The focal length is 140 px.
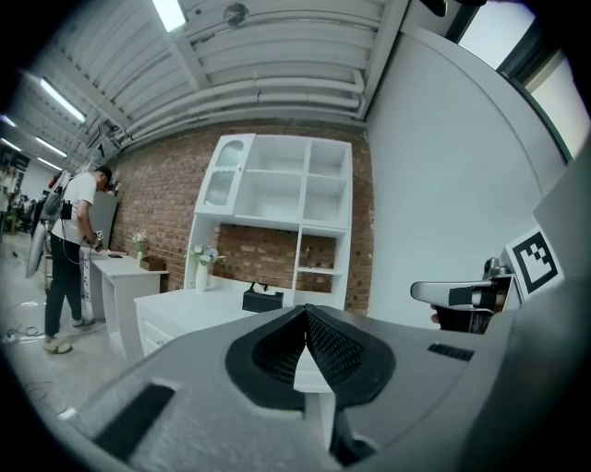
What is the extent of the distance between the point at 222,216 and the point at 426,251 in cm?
112.8

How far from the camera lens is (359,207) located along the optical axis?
108.5 centimetres

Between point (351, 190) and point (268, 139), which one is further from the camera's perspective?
point (268, 139)

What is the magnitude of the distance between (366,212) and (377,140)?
0.701m

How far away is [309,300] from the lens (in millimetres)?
890

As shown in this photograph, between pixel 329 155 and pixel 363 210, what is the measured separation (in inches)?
20.52

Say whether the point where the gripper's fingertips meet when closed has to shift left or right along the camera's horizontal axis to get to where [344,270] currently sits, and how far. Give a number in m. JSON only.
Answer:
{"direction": "right", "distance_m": 0.246}

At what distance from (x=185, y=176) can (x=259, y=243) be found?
1145 mm

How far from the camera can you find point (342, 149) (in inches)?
35.19

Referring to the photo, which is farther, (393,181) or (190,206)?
(190,206)

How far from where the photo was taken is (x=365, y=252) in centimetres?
102.6

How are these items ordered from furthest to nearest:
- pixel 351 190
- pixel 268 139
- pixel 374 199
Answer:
pixel 374 199 → pixel 268 139 → pixel 351 190

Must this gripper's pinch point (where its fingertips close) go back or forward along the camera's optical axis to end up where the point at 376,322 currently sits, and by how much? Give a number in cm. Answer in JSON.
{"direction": "back", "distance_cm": 3.8}

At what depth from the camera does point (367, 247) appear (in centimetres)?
103.1

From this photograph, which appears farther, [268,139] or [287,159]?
[287,159]

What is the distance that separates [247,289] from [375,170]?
4.708 ft

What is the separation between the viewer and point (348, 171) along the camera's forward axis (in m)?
0.816

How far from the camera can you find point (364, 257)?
40.09 inches

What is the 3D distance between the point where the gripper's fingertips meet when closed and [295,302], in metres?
0.859

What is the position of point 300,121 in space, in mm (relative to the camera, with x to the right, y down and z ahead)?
(25, -1240, 1248)

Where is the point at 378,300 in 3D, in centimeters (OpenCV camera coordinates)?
(55.5, 45.1, 84.4)

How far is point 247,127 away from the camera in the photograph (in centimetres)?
125.3

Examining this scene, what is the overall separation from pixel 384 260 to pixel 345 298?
395 millimetres

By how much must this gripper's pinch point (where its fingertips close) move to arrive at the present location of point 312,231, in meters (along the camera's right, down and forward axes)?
(0.080, -0.081, 0.743)

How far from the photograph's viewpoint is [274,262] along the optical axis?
1027mm

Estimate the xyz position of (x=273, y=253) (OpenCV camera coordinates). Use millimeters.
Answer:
(-184, 127, 1037)

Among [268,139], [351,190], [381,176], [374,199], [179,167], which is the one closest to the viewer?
[351,190]
